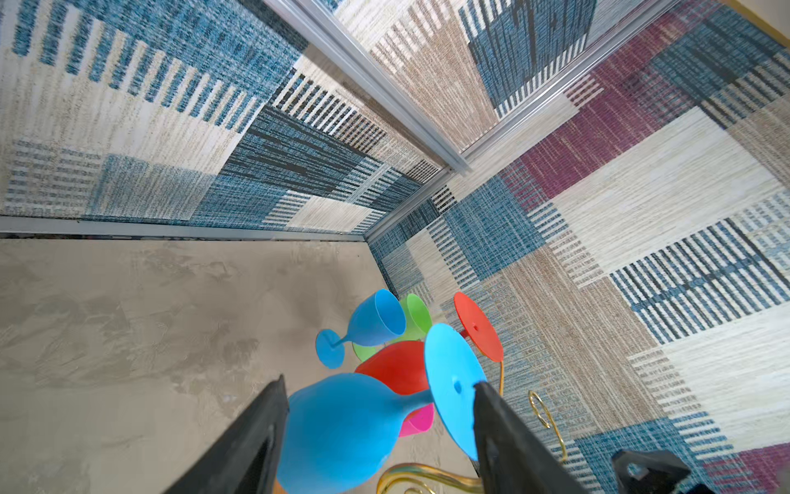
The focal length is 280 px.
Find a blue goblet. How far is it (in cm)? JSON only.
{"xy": [377, 325], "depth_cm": 46.7}
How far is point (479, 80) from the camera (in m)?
0.541
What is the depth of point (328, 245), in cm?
74.4
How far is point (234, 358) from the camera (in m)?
0.419
